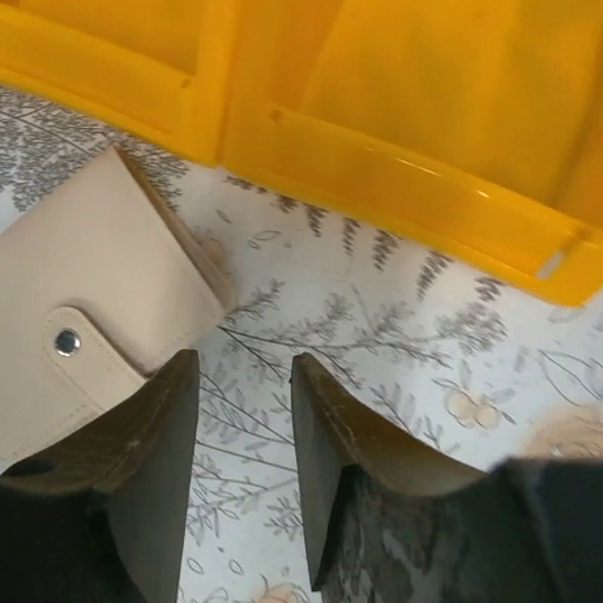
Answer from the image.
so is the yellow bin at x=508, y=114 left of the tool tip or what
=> Nope.
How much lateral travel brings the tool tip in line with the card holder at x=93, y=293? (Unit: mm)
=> Left 54 mm.
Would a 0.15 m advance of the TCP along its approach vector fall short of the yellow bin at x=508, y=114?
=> Nope.
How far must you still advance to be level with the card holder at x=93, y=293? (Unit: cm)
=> ~4.9 cm.
